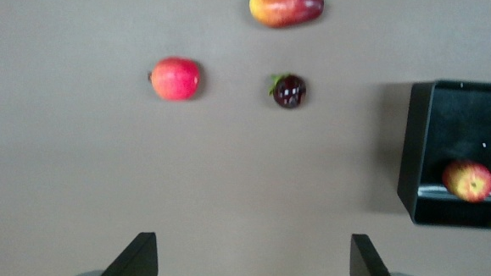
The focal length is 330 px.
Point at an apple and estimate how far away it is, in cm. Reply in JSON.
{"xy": [468, 179], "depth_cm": 55.8}
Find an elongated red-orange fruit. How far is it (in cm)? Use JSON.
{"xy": [292, 4], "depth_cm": 52.2}
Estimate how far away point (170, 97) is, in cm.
55.9
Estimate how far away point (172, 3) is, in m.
0.582
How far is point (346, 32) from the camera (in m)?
0.583
